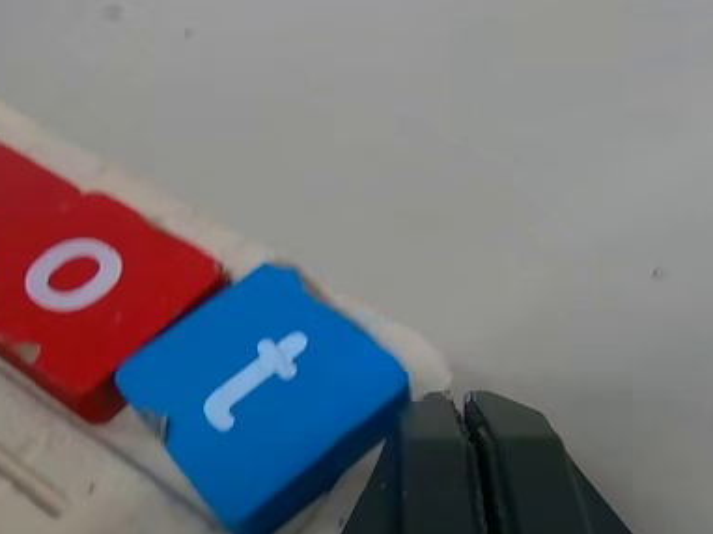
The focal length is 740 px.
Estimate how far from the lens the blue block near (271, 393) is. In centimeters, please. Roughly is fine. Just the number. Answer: 10
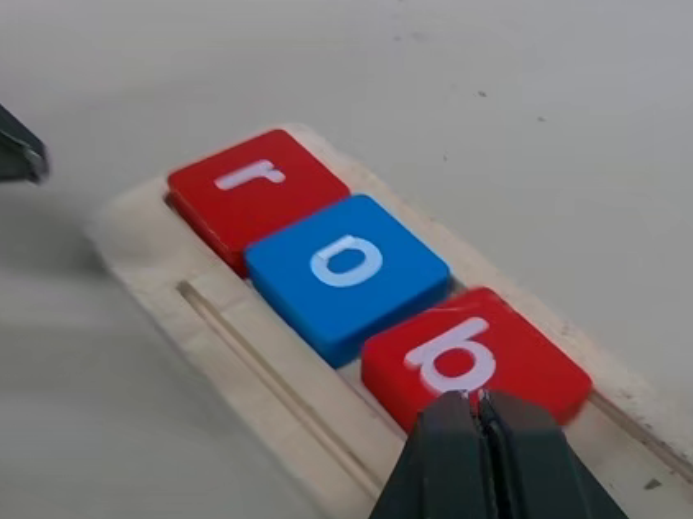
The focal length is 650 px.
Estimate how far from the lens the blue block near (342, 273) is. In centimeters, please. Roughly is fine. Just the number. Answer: 12
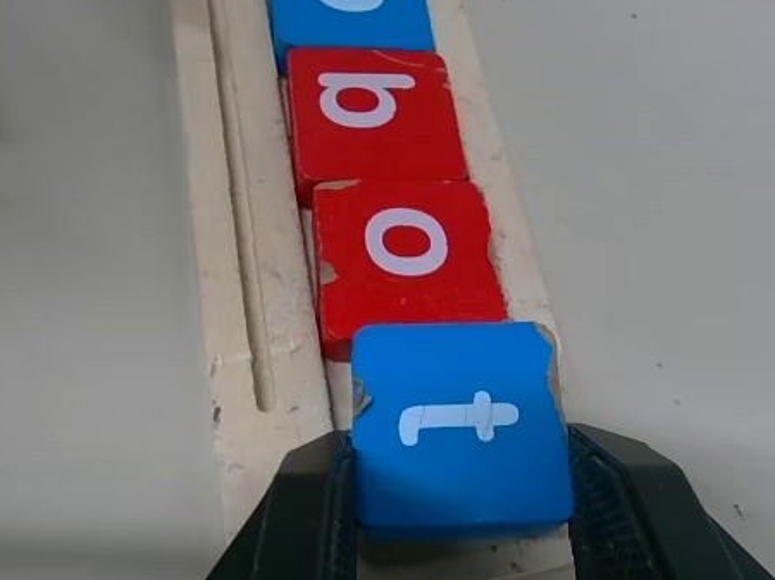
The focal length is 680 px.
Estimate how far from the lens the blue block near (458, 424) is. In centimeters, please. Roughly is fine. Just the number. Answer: 9
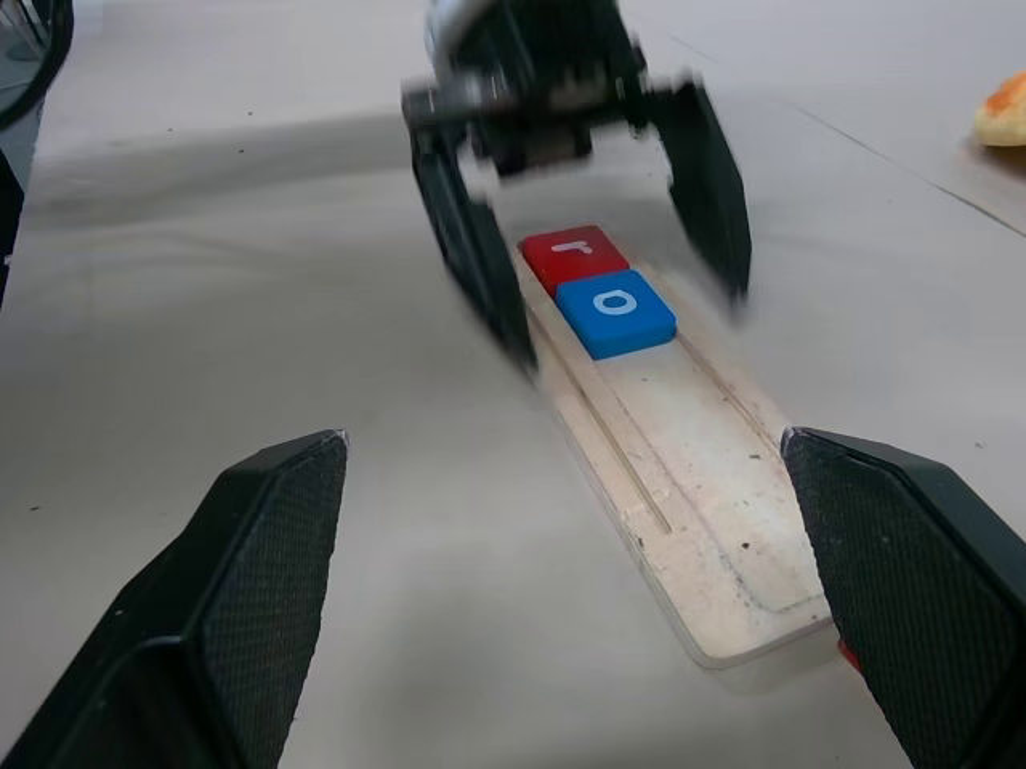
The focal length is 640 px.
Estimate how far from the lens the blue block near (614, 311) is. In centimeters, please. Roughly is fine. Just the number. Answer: 20
